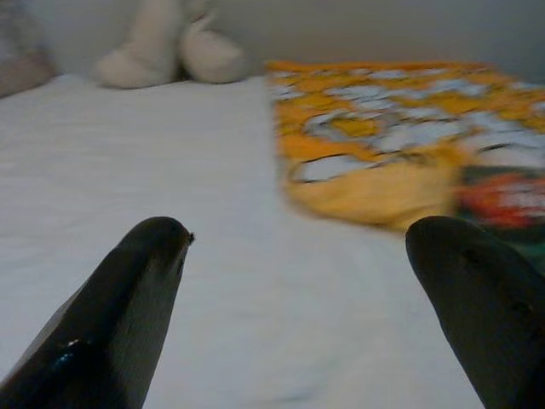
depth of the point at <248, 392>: 0.239 m.
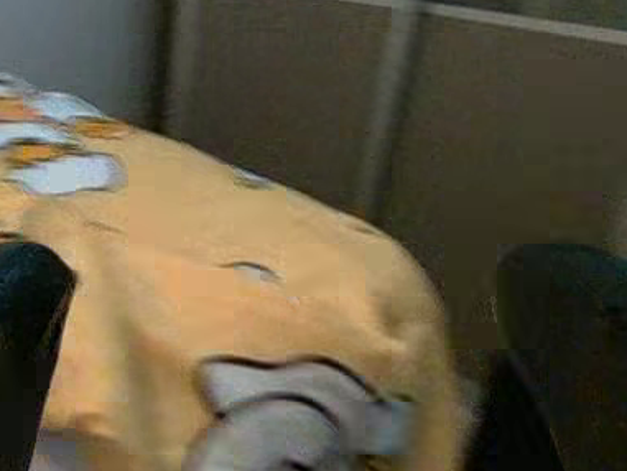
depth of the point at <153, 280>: 0.467 m.
